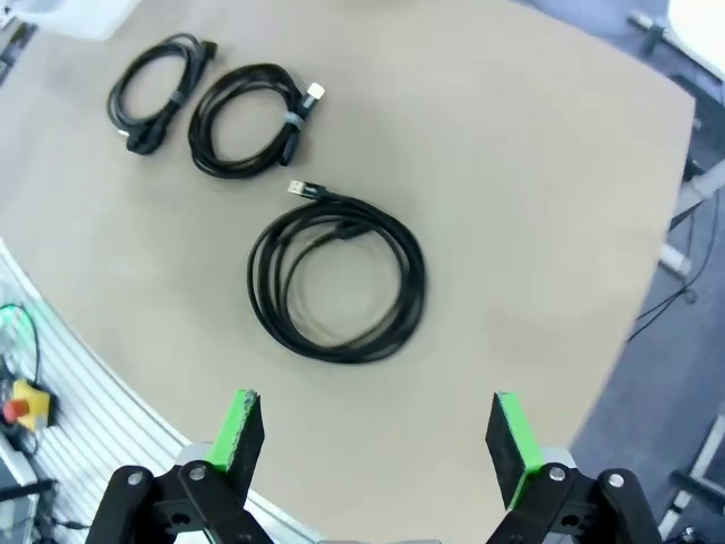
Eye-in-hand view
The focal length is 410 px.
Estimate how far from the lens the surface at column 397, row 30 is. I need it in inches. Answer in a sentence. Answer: It's roughly 15.6 inches from the lens.
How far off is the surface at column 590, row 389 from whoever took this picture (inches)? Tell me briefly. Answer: Close to 12.4 inches.
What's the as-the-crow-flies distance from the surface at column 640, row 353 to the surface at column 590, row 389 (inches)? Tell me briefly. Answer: About 42.3 inches.
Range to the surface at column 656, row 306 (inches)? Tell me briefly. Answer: Around 44.0 inches.
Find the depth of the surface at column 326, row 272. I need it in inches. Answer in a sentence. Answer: I'd say 14.7 inches.
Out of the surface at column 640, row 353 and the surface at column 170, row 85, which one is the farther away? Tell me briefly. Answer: The surface at column 640, row 353, by depth.
